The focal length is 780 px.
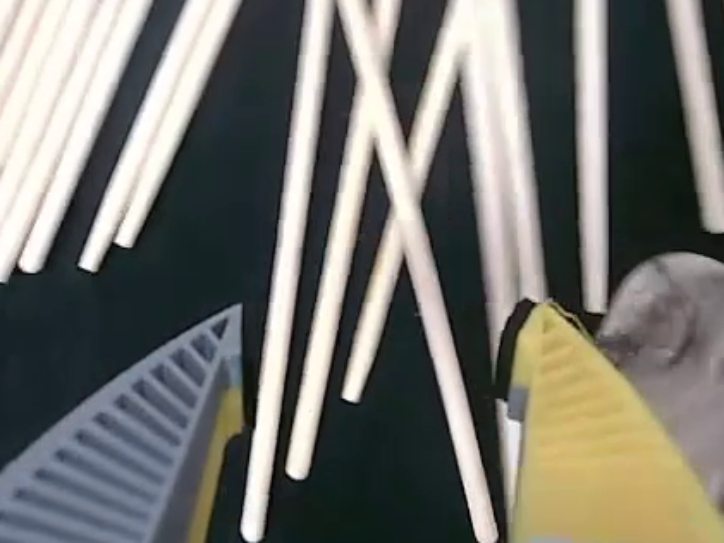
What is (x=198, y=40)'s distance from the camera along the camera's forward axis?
185 millimetres

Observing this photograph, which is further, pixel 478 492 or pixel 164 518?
pixel 478 492

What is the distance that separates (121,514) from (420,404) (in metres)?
0.12

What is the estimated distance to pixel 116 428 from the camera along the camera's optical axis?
3.93 inches

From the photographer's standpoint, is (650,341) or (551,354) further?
(650,341)

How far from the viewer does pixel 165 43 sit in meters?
0.19

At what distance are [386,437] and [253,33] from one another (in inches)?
4.21

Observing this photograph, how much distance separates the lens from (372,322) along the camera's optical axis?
0.20 m

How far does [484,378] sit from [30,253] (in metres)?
0.12

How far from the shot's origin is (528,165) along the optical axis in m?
0.20

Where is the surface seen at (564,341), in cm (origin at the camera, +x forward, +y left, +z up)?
(13.0, -3.2, -1.1)

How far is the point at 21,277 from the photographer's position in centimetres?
18.7

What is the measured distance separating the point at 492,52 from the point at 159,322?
4.24 inches

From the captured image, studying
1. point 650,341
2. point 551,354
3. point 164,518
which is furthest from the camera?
point 650,341

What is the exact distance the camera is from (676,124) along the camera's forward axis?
0.667 ft

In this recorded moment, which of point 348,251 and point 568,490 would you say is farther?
point 348,251

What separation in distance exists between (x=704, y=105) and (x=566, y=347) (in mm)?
107

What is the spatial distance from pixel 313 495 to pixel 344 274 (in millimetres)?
56

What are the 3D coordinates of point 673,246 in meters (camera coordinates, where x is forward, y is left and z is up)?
(0.207, -0.078, 0.007)

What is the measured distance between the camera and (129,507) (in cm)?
8.8

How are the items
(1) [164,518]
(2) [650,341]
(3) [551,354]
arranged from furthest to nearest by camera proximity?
(2) [650,341]
(3) [551,354]
(1) [164,518]

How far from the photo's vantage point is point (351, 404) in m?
0.20

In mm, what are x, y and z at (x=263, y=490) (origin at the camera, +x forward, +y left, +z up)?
(199, 25, -55)
